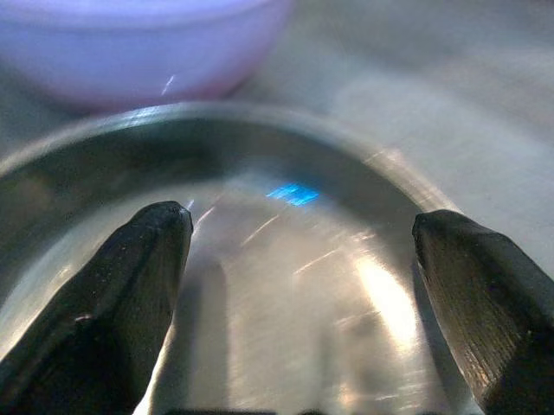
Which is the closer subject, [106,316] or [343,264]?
[106,316]

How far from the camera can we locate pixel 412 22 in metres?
0.24

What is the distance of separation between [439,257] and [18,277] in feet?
0.40

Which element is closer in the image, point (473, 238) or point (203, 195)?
point (473, 238)

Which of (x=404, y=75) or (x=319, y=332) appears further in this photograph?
(x=404, y=75)

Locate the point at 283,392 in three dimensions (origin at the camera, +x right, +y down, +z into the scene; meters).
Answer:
(0.002, 0.051, 0.093)

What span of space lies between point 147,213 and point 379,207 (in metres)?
0.08

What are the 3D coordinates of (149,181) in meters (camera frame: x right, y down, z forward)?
(-0.047, -0.008, 0.131)

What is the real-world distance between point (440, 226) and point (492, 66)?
18.1 centimetres

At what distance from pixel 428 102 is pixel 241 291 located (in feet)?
0.47

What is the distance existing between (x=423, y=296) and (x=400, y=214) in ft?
0.09

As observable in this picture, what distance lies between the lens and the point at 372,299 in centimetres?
11.3

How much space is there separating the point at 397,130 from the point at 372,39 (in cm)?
8.7

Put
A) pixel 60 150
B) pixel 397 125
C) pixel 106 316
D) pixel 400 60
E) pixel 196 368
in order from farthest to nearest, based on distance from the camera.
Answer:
pixel 400 60
pixel 397 125
pixel 60 150
pixel 196 368
pixel 106 316

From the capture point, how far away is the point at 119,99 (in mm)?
138

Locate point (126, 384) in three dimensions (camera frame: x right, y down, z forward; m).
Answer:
(-0.028, 0.033, 0.064)

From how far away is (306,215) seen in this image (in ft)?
0.43

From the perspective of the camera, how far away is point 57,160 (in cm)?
11.8

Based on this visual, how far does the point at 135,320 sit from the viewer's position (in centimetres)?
6.5

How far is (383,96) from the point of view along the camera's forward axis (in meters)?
0.19

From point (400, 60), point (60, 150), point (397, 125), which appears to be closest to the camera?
point (60, 150)

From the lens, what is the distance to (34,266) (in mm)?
112

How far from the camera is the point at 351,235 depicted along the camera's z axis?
127 mm
